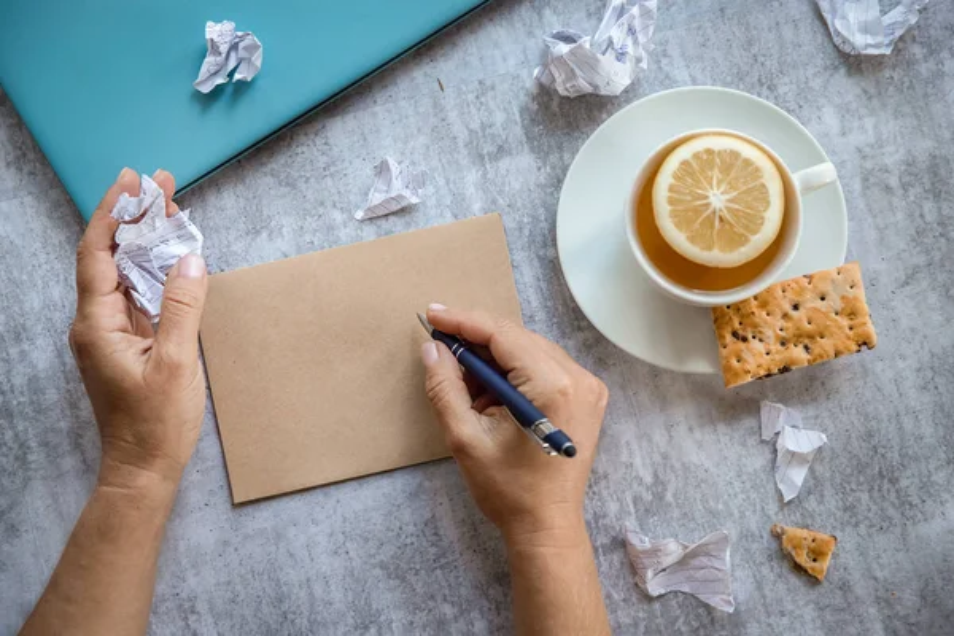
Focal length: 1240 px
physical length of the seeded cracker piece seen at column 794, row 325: 8.0 cm
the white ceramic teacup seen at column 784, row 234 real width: 8.5 cm
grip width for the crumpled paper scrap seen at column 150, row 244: 4.4 cm
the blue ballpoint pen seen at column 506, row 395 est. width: 1.0 cm
